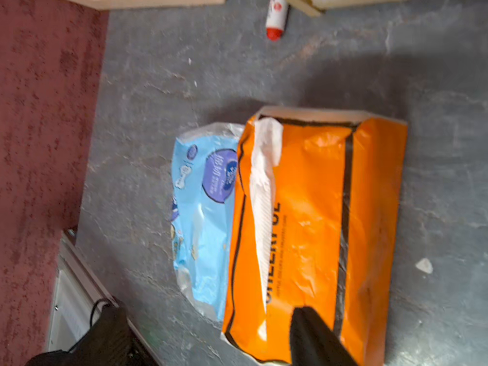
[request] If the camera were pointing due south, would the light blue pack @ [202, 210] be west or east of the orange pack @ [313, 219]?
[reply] East.
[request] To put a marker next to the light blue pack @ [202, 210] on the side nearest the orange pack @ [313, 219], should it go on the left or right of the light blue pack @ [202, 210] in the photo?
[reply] Right.
